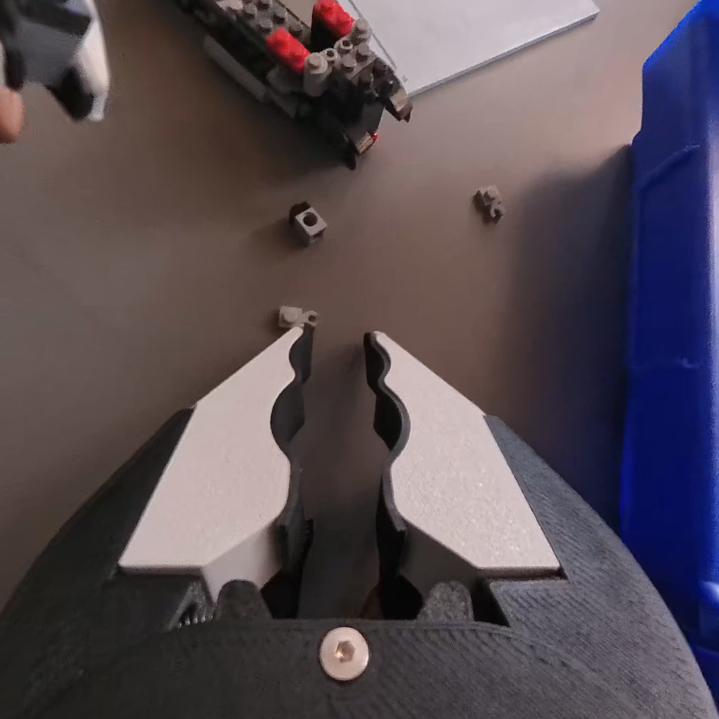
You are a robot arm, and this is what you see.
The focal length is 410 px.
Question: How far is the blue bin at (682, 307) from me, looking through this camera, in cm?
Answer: The camera is 13.3 cm from the blue bin at (682, 307).

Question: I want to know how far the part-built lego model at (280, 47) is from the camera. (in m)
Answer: It's about 0.147 m away.

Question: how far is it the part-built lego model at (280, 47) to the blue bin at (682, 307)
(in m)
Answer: Just about 0.160 m.

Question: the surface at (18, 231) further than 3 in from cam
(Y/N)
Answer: Y

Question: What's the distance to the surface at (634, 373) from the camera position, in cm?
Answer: The camera is 14.2 cm from the surface at (634, 373).

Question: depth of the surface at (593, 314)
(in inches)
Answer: It's 7.1 in away.

